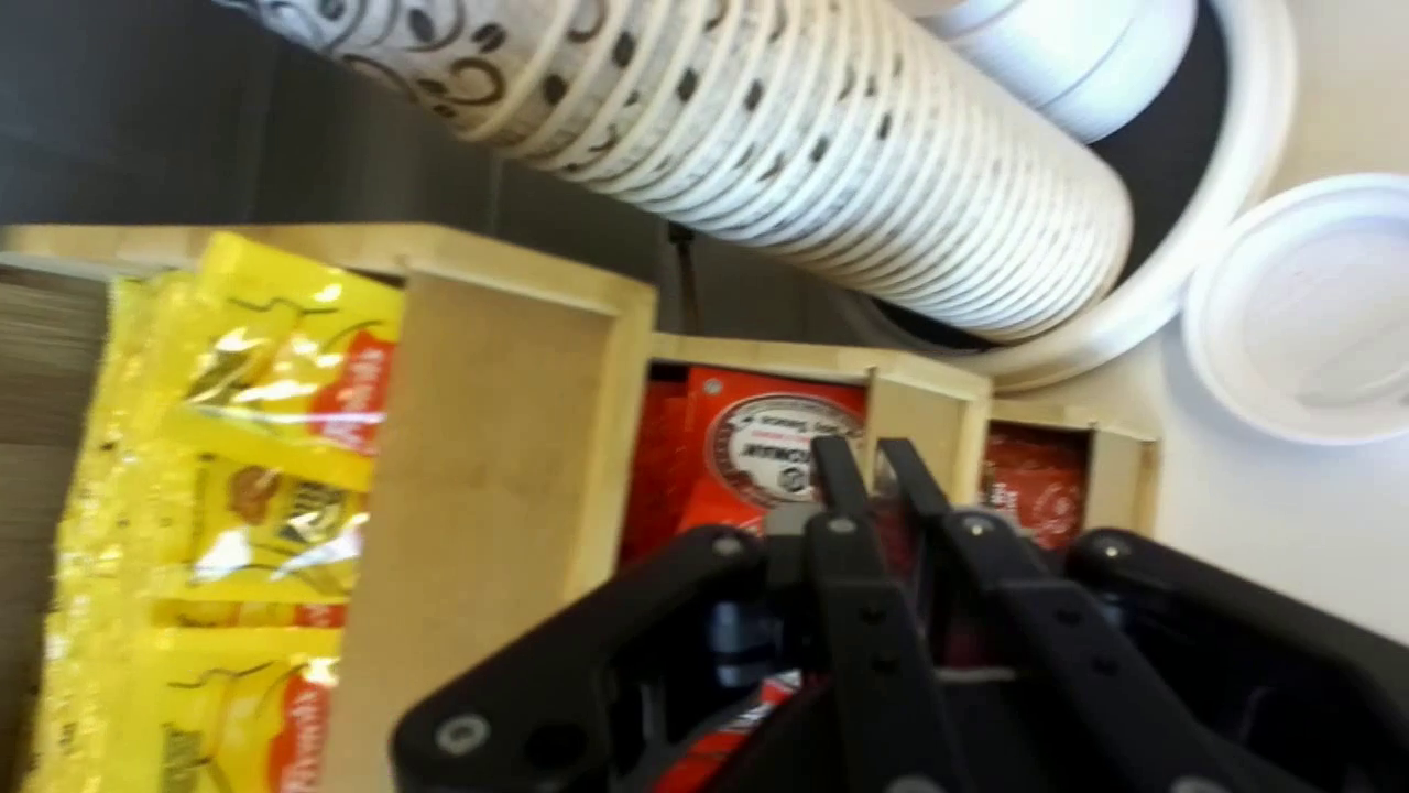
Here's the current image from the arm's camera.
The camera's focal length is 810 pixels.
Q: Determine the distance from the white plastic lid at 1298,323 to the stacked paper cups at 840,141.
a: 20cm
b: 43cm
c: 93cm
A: a
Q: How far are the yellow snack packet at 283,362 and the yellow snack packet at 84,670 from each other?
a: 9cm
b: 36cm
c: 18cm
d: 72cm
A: a
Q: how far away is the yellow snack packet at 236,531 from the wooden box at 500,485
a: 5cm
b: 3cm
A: a
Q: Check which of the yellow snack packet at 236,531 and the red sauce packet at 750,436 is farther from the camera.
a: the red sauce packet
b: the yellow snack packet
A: a
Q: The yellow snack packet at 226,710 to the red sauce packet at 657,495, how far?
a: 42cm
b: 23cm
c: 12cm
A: c
